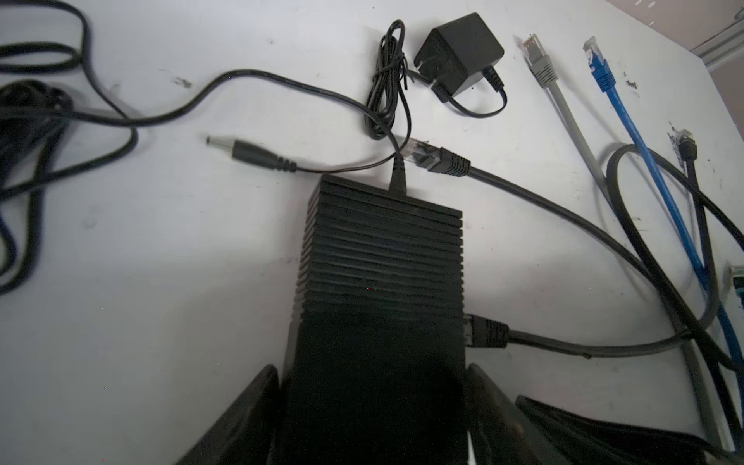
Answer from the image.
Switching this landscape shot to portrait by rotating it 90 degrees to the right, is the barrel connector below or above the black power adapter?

above

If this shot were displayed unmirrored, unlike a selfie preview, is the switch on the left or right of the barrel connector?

right

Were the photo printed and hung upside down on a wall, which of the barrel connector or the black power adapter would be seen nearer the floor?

the black power adapter

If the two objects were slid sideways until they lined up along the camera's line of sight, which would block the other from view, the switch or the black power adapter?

the switch

